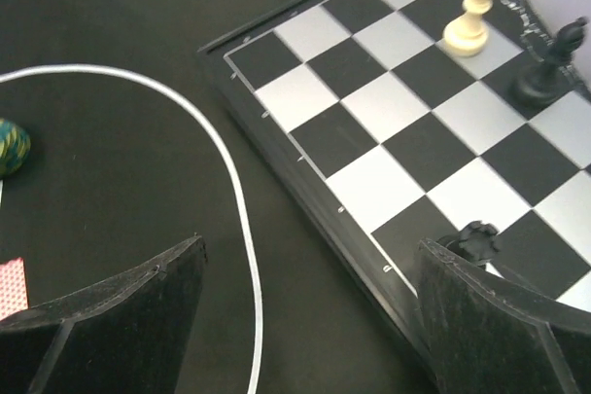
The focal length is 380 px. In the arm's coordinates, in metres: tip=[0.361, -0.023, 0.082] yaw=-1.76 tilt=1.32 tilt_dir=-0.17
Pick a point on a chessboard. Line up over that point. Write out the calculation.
Chessboard: pixel (400, 140)
Going straight down, the gripper lands at: (316, 287)
Gap right in the picture ≈ 0.047 m
Gap up in the picture ≈ 0.068 m
Picture right, in the arm's axes = (cos(yaw), sin(yaw)) = (cos(-1.76), sin(-1.76)) = (-0.188, -0.982)
Picture up, in the arm's axes = (-sin(yaw), cos(yaw)) = (0.982, -0.188)
Move = gap right × picture right + gap up × picture up = 0.047 × (-0.188, -0.982) + 0.068 × (0.982, -0.188) = (0.058, -0.059) m
New position = tip + move = (0.361, -0.023) + (0.058, -0.059) = (0.419, -0.082) m
Distance to move = √(0.058² + (-0.059)²) = 0.083 m
Already lined up (within 0.02 m)? 0.083 ≥ 0.02, so no
